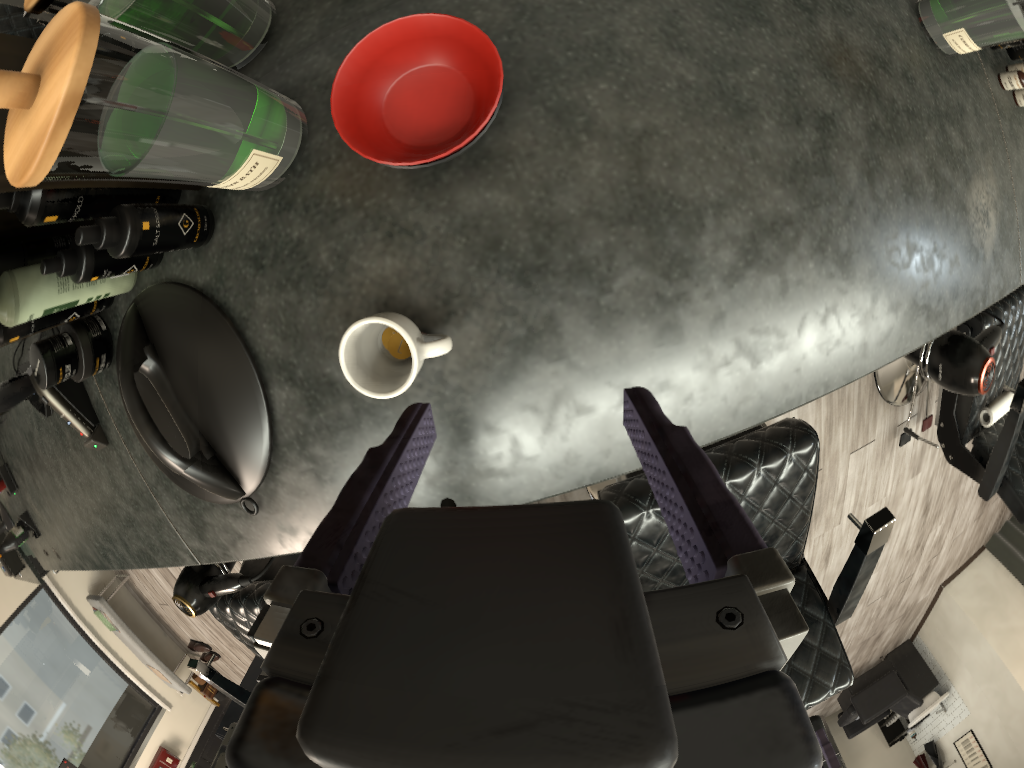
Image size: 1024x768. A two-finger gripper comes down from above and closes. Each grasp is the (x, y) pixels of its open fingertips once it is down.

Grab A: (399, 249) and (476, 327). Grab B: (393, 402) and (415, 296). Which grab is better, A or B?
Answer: B

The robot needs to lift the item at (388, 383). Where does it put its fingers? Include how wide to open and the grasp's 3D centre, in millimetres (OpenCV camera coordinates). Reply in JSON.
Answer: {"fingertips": [[358, 306], [427, 384]], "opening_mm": 83, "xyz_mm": [-93, -30, 303]}

